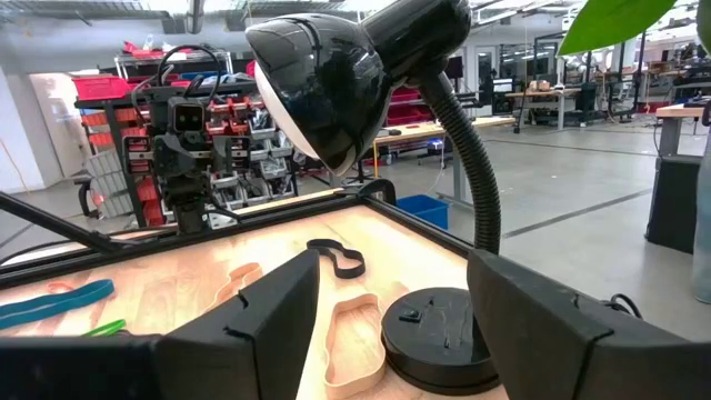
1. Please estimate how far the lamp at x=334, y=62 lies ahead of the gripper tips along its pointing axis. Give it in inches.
~6.9 in
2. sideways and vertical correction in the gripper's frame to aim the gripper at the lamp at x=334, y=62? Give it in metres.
Left by 0.027 m; up by 0.059 m
